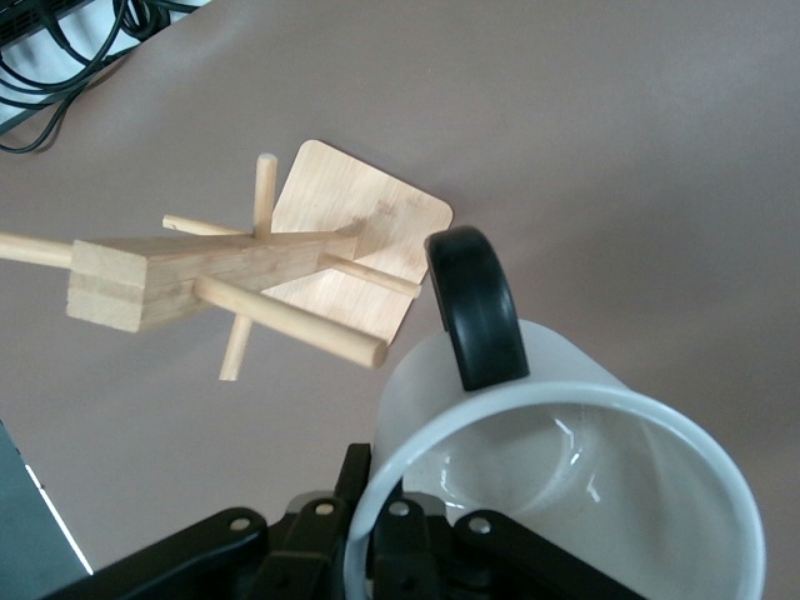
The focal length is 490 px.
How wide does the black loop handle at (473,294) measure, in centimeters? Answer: 1.6 centimeters
